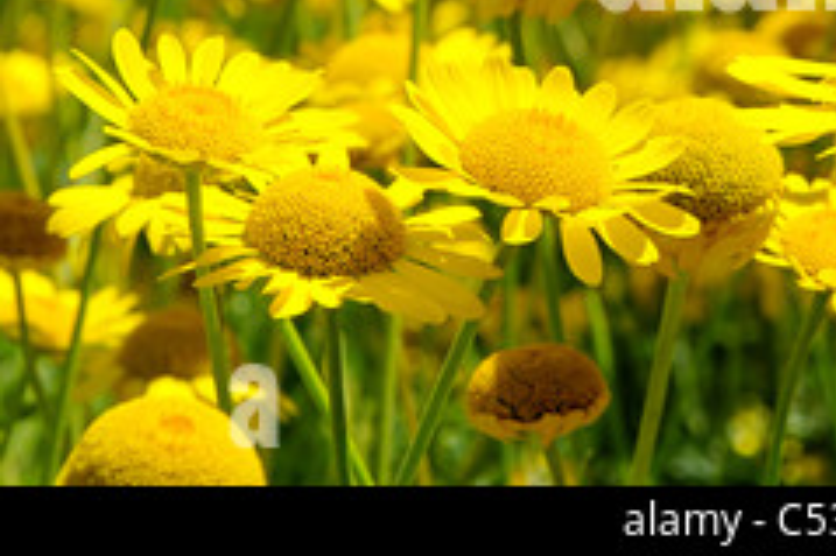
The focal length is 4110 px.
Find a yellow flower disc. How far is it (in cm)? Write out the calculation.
Position in the image: (162, 449)
Edge pixels: (75, 449), (253, 449)
Size in the image = 253 - 75 = 178 px
Physical size ≈ 1.4 cm
Depth = focal length * physical size / size in the image = 4110 * 1.4 / 178 = 32.3 cm
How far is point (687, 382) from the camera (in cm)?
48.0
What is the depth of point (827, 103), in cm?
35.2
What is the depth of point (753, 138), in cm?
35.7
